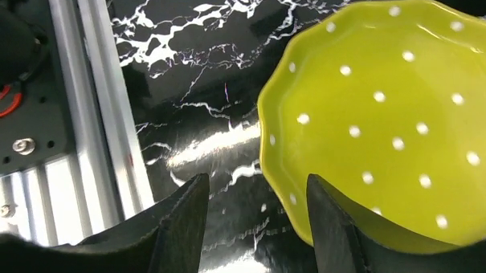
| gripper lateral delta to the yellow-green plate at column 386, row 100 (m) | right 0.095 |
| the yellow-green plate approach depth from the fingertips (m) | 0.089 |
